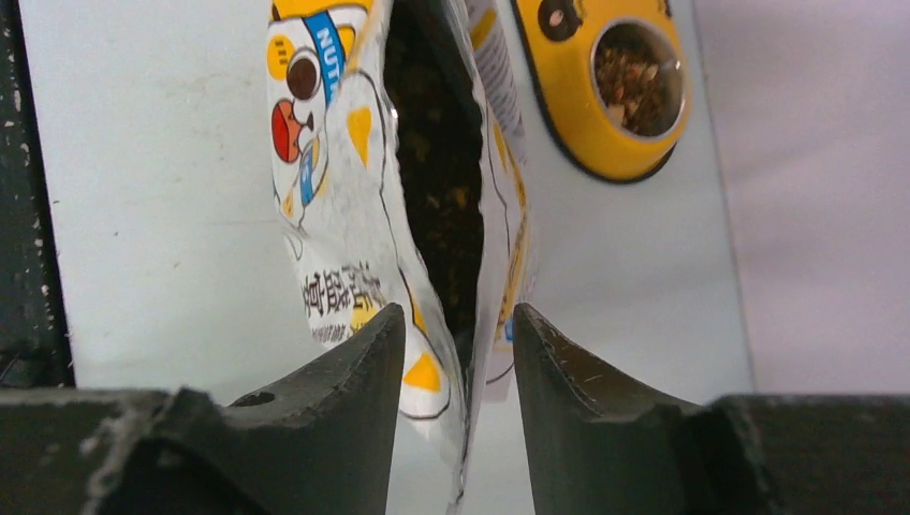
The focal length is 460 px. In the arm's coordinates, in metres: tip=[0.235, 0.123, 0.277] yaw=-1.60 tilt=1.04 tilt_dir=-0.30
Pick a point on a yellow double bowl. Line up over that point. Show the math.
Yellow double bowl: pixel (563, 26)
Where the gripper would land: (440, 313)
Gap right in the picture ~ 0.223 m
Gap up in the picture ~ 0.286 m
Picture right, in the arm's axes = (cos(yaw), sin(yaw)) = (cos(-1.60), sin(-1.60)) = (-0.029, -1.000)
Picture up, in the arm's axes = (-sin(yaw), cos(yaw)) = (1.000, -0.029)
Move = gap right * picture right + gap up * picture up = 0.223 * (-0.029, -1.000) + 0.286 * (1.000, -0.029) = (0.280, -0.231) m
Goal = tip + move = (0.235, 0.123) + (0.280, -0.231) = (0.515, -0.108) m
Distance to move = sqrt(0.280**2 + (-0.231)**2) = 0.363 m
Lined up to begin with (within 0.02 m)? 0.363 >= 0.02, so no
